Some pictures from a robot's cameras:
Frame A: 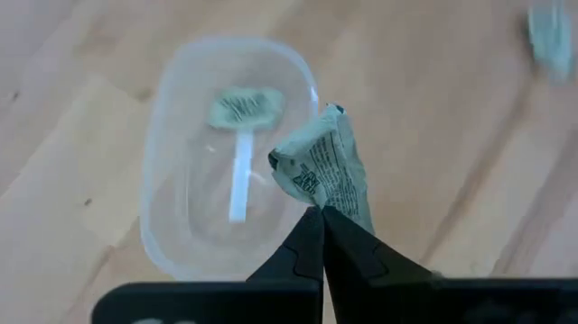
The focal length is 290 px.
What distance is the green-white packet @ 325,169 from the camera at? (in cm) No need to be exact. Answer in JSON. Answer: {"value_cm": 11}
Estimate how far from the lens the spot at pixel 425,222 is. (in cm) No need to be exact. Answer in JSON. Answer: {"value_cm": 21}
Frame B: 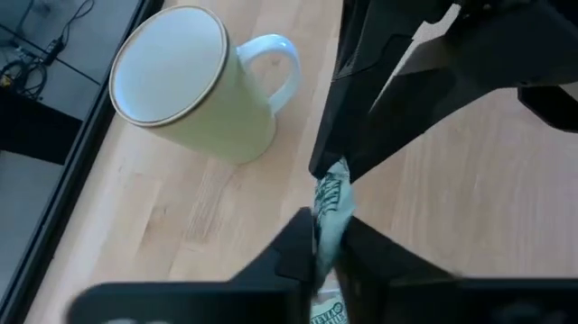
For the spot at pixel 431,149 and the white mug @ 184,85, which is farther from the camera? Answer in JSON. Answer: {"value": "spot at pixel 431,149"}
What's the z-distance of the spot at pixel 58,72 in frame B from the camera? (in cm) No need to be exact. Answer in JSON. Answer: {"value_cm": 190}
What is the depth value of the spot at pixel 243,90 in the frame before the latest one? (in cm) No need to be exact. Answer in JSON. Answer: {"value_cm": 22}
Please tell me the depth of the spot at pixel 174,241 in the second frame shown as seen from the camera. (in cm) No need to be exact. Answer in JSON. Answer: {"value_cm": 29}
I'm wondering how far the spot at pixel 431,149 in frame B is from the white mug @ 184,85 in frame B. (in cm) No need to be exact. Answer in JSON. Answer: {"value_cm": 19}
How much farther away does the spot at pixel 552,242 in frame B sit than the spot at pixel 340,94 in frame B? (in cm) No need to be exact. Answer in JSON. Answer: {"value_cm": 10}
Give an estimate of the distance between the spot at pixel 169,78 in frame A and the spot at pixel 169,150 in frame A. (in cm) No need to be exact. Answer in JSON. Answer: {"value_cm": 6}
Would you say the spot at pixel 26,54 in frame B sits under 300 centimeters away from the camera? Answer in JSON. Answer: {"value": true}
